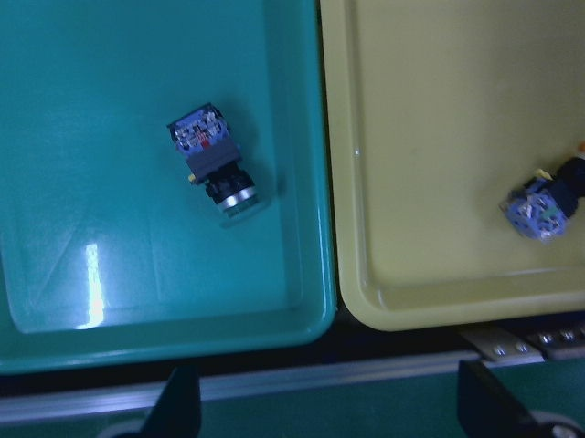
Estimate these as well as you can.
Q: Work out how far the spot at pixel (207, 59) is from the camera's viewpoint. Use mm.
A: Approximately 291 mm.
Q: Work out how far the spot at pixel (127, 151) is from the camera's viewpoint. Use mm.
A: Approximately 294 mm.
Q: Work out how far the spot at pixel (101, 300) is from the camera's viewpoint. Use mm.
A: Approximately 305 mm.
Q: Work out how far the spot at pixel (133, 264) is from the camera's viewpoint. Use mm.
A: Approximately 303 mm.
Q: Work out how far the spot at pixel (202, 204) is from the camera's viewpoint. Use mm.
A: Approximately 302 mm.
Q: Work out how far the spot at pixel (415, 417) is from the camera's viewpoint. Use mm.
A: Approximately 261 mm.
